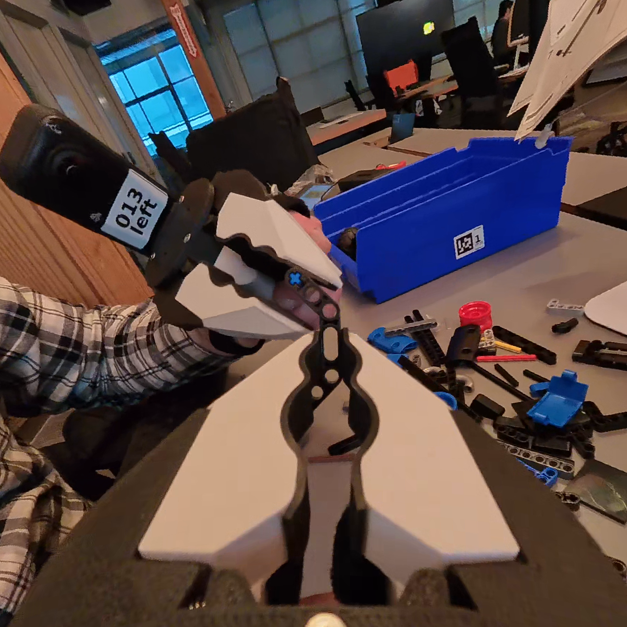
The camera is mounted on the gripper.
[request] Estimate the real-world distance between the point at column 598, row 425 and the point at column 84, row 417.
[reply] 27.6 in
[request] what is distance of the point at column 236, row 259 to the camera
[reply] 9.1 in
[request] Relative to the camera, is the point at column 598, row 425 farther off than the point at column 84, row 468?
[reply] no
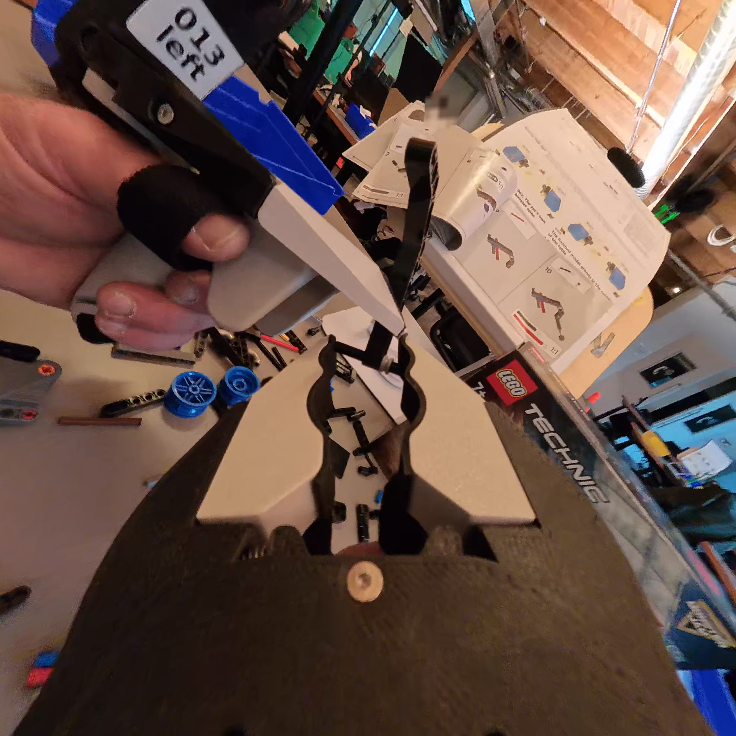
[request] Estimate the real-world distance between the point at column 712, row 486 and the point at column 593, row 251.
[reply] 145.4 in
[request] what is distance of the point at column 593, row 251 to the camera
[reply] 15.8 in
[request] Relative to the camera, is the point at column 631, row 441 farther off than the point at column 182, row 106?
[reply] yes
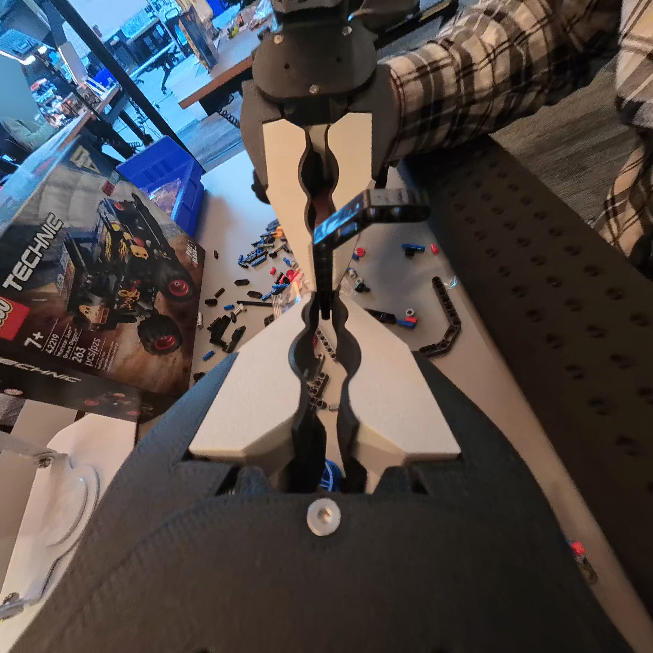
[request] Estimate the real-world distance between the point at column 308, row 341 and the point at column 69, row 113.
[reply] 137.2 in
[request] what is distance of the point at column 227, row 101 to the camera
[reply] 55.5 in
